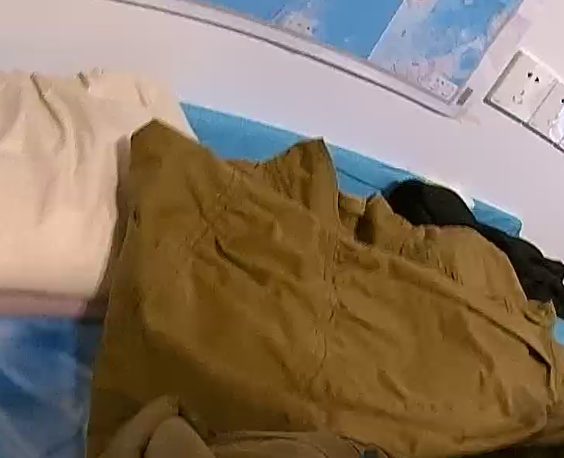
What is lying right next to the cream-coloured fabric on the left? A brown garment is lying right next to the cream-coloured fabric.
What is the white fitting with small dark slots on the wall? A power socket
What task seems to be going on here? Handling or sorting clothes
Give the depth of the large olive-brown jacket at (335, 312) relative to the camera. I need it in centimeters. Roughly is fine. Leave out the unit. 31
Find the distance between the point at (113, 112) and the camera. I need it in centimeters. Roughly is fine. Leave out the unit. 34
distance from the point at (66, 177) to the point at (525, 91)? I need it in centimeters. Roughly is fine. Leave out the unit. 57
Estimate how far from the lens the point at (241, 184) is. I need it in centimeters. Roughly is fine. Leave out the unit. 32
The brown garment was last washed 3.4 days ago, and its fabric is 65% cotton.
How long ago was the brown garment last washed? 3.4 days ago
